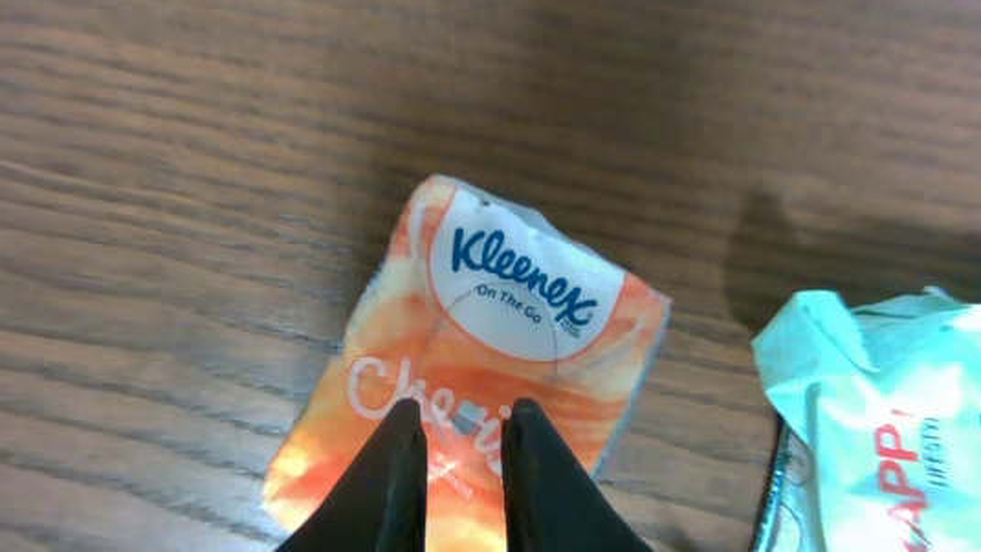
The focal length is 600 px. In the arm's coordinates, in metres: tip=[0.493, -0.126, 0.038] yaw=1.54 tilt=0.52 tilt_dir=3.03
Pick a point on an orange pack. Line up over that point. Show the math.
Orange pack: at (501, 316)
Where the gripper would land: (449, 408)
Error right in the picture ≈ 0.009 m
Error up in the picture ≈ 0.017 m
Picture right, in the arm's axes = (cos(yaw), sin(yaw)) = (cos(1.54), sin(1.54)) = (0.031, 1.000)
Picture up, in the arm's axes = (-sin(yaw), cos(yaw)) = (-1.000, 0.031)
Move = error right * picture right + error up * picture up = 0.009 * (0.031, 1.000) + 0.017 * (-1.000, 0.031) = (-0.017, 0.010) m
Goal = tip + move = (0.493, -0.126) + (-0.017, 0.010) = (0.476, -0.116) m
Length of the move = sqrt((-0.017)^2 + 0.010^2) = 0.01972 m
Lined up before the move (within 0.02 m)? 0.01972 < 0.02, so yes
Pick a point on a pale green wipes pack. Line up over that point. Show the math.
Pale green wipes pack: at (901, 378)
Where the gripper would land: (449, 408)
Error right in the picture ≈ 0.081 m
Error up in the picture ≈ 0.007 m
Picture right, in the arm's axes = (cos(yaw), sin(yaw)) = (cos(1.54), sin(1.54)) = (0.031, 1.000)
Picture up, in the arm's axes = (-sin(yaw), cos(yaw)) = (-1.000, 0.031)
Move = error right * picture right + error up * picture up = 0.081 * (0.031, 1.000) + 0.007 * (-1.000, 0.031) = (-0.004, 0.081) m
Goal = tip + move = (0.493, -0.126) + (-0.004, 0.081) = (0.489, -0.045) m
Length of the move = sqrt((-0.004)^2 + 0.081^2) = 0.081 m
Lined up before the move (within 0.02 m)? 0.081 >= 0.02, so no
